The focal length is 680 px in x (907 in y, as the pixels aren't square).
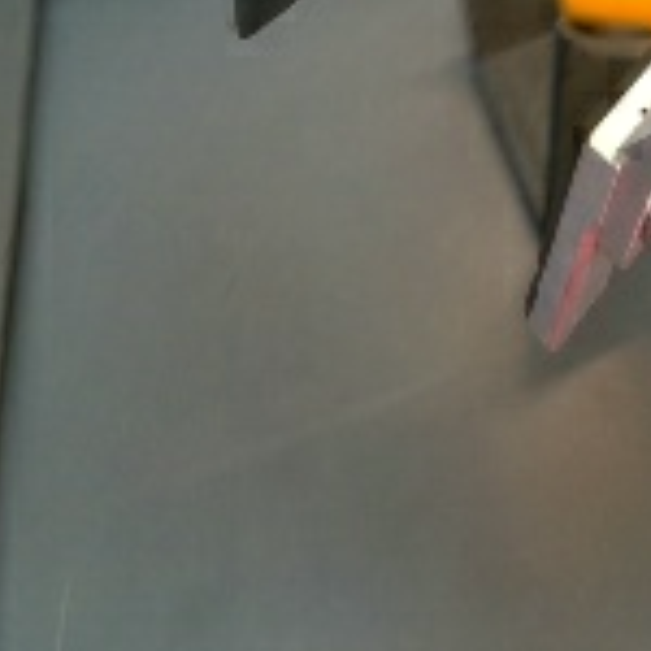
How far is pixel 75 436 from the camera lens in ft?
0.828

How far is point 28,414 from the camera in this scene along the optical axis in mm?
261

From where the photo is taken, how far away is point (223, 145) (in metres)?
0.300

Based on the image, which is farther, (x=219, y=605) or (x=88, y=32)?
(x=88, y=32)

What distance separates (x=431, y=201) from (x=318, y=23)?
4.08 inches

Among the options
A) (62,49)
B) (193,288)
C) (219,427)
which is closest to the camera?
(219,427)

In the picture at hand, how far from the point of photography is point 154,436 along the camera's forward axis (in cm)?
24.6

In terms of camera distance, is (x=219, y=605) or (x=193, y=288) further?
(x=193, y=288)

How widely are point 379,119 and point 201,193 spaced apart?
80 mm

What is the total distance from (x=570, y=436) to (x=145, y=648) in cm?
14.1

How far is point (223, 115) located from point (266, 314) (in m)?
0.089

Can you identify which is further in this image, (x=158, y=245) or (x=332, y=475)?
(x=158, y=245)

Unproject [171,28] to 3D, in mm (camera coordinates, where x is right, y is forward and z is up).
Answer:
(-79, 343, 114)

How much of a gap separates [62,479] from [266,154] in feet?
0.416

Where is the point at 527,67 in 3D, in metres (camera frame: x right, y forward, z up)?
(0.084, 0.274, 0.081)

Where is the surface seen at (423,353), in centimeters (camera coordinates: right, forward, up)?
(3.4, 23.8, -0.7)

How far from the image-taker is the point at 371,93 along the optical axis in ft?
0.970

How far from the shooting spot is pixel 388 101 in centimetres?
29.2

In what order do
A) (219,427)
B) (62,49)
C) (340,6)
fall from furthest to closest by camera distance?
1. (62,49)
2. (340,6)
3. (219,427)

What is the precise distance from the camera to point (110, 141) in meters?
0.316

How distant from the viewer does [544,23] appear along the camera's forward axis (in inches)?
10.95

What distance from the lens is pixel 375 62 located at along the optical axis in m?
0.303

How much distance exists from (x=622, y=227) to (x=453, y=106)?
188 mm
